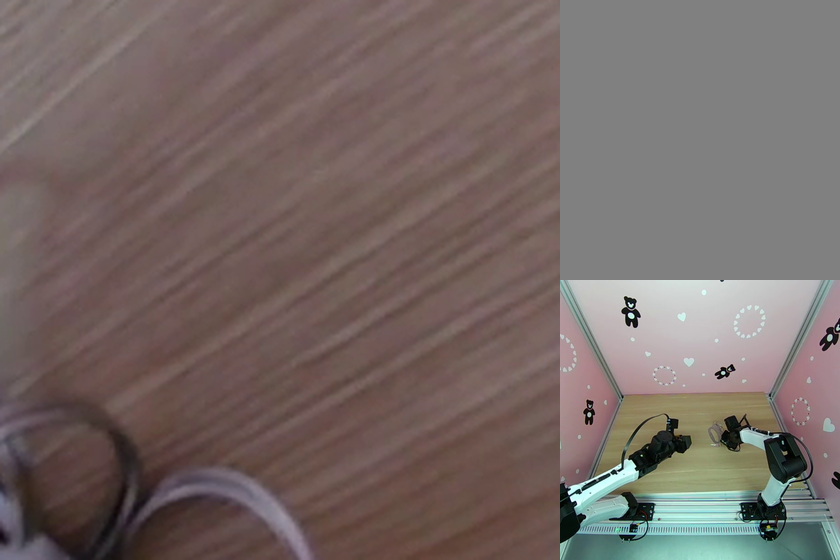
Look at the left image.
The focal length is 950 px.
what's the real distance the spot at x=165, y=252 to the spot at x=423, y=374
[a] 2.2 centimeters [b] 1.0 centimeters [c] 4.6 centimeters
[a]
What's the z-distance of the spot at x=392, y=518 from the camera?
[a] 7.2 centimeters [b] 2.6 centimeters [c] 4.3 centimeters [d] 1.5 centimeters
[a]
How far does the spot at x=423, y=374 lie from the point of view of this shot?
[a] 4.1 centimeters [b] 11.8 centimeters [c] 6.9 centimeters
[c]
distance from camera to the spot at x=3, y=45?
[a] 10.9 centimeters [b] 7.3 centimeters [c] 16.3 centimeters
[b]
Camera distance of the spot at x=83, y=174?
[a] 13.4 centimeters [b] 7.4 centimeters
[b]
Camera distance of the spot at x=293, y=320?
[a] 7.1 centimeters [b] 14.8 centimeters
[a]
